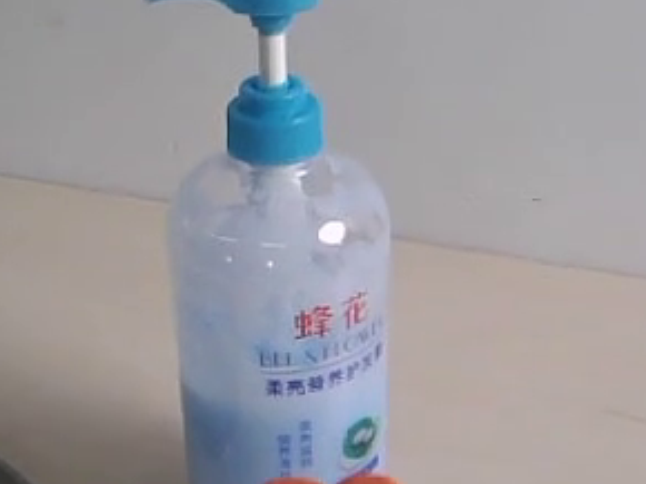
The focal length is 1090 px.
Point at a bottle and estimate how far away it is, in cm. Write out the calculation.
Position in the image: (281, 237)
Opposite edges: (172, 267), (387, 247)
Size in the image = sqrt((387 - 172)^2 + (267 - 247)^2) = 216 px
Actual size ≈ 8.2 cm
Distance = focal length * actual size / size in the image = 1090 * 8.2 / 216 = 41.4 cm
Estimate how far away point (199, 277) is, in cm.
41.0
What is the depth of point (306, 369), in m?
0.41
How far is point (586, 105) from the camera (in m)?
0.64
